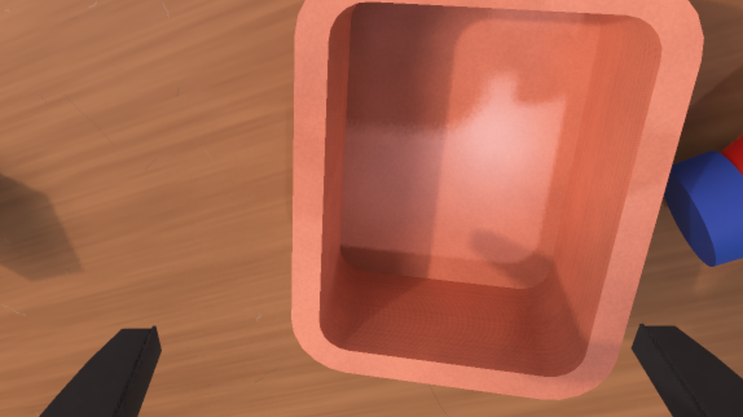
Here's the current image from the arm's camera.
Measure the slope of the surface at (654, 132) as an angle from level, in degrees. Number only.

0

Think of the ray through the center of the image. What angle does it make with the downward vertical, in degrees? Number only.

26

